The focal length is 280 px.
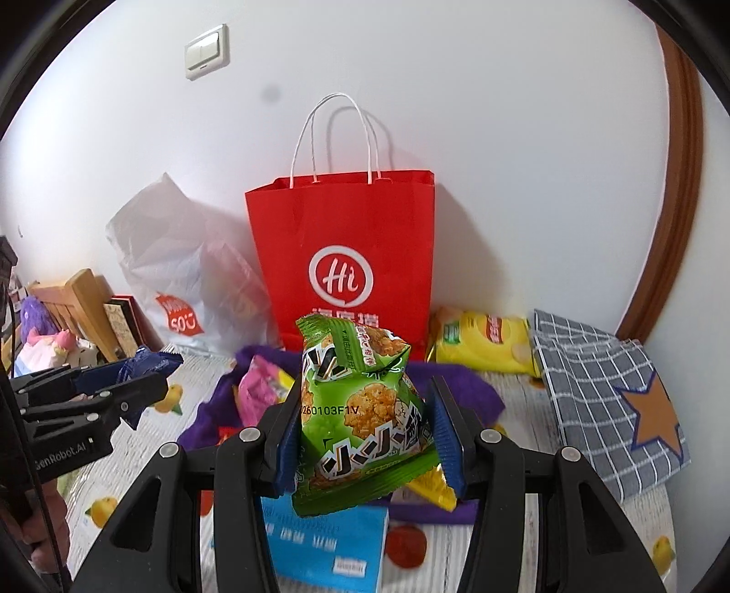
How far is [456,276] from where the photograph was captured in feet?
1.44

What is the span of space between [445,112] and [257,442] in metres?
0.39

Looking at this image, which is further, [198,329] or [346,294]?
[198,329]

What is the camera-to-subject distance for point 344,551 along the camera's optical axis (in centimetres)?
16.6

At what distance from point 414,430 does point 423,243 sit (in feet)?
0.77

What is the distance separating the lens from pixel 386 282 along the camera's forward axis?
334mm

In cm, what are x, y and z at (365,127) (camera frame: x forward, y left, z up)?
(31.7, 0.7, 24.2)

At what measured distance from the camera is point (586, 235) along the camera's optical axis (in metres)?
0.35

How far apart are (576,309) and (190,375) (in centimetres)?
71.6

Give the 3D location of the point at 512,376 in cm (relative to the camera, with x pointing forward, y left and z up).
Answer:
(38.9, -21.8, -10.1)

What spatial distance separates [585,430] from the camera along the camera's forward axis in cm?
25.8

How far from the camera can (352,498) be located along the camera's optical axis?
83 millimetres

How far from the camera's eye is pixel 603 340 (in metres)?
0.40

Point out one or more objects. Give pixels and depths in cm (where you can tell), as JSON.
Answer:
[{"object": "yellow crisp bag", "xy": [483, 342], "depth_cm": 39.7}, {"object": "red paper bag", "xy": [347, 237], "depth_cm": 31.2}, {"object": "folded checked cloth", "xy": [607, 401]}, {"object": "green puffed-snack bag", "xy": [360, 415], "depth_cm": 8.5}, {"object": "pink packet", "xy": [258, 387], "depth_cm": 31.9}]

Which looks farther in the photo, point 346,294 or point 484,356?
point 484,356

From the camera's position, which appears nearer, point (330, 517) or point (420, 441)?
point (420, 441)

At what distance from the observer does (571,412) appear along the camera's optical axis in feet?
0.89

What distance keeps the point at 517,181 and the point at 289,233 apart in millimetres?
320
